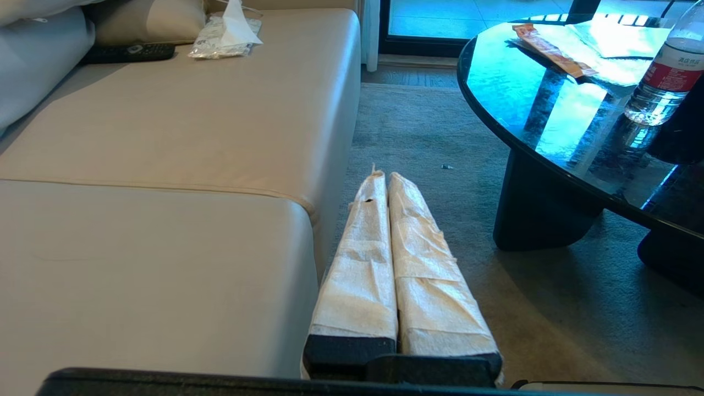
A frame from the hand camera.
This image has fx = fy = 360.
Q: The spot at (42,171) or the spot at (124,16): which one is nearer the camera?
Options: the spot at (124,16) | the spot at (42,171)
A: the spot at (42,171)
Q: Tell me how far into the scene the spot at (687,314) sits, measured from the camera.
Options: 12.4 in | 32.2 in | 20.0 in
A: 32.2 in
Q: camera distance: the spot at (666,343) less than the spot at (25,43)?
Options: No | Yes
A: No
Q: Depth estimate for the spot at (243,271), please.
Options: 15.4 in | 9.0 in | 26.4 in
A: 15.4 in
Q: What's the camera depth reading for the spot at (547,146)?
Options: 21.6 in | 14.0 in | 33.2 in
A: 21.6 in
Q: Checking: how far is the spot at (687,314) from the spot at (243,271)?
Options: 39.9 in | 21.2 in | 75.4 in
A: 39.9 in
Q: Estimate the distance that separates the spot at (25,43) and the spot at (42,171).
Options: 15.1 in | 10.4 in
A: 10.4 in
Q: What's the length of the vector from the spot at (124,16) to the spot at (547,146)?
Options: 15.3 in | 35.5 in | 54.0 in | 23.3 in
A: 35.5 in
